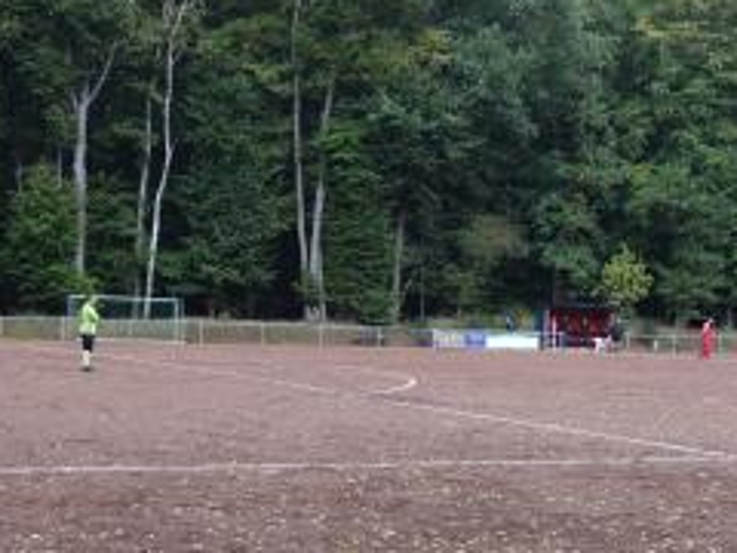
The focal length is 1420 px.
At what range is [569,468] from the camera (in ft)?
56.3

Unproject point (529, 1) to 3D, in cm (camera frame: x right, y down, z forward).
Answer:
(858, -1458, 7709)

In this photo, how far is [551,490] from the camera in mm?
15012

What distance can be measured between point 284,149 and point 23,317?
2018 cm

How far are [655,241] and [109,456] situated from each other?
2606 inches

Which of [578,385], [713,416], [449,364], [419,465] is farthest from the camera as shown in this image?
[449,364]

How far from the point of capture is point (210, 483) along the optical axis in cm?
1459

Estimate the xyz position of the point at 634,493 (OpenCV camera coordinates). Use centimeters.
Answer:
(281, 229, 1491)

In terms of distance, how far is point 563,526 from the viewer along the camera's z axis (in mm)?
12412

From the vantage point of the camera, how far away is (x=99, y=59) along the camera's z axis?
67.2 m

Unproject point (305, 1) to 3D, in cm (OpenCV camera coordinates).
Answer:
(-322, -1392, 7342)

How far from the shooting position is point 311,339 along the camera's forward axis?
214 ft

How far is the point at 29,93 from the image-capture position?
6698 cm

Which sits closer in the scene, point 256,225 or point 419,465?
point 419,465

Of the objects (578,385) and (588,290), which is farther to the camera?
(588,290)

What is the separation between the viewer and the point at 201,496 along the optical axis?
13.6 m

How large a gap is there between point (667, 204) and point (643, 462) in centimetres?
6148

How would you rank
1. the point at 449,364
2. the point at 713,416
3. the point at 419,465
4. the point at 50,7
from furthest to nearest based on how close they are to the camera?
the point at 50,7
the point at 449,364
the point at 713,416
the point at 419,465

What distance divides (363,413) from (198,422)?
3.99m

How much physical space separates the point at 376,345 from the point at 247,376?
31.3 meters

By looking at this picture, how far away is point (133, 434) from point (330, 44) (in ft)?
182

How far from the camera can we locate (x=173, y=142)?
235 ft

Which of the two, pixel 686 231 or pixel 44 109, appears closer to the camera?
pixel 44 109
